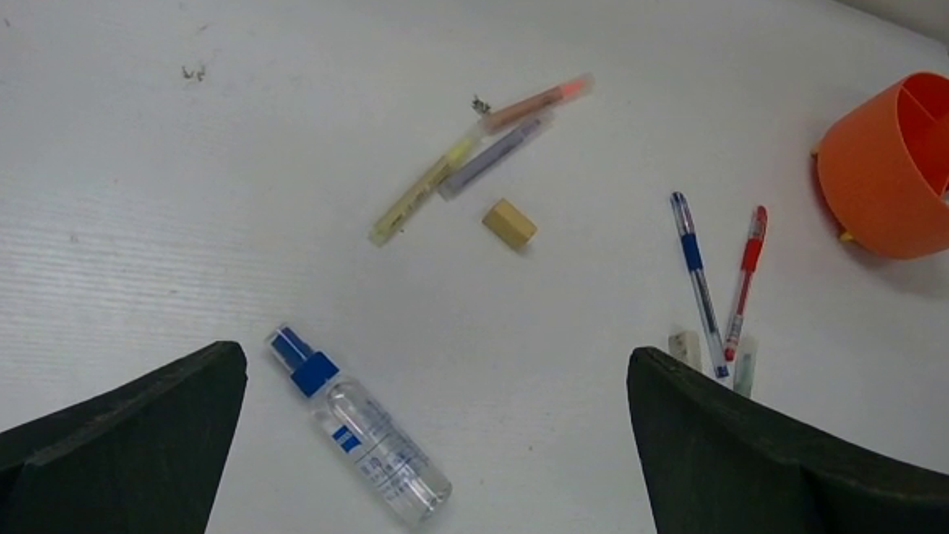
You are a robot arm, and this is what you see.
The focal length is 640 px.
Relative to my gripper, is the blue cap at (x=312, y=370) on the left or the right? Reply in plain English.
Going by the photo, left.

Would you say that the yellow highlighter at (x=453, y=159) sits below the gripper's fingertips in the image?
No.

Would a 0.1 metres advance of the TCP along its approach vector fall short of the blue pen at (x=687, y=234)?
Yes.

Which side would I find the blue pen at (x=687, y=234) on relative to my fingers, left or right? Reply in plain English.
Pretty sure it's right.

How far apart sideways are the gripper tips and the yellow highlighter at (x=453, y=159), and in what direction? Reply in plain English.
Estimate: 0.002 metres to the right.

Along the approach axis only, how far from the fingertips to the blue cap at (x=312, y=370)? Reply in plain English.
Looks like 0.099 metres.

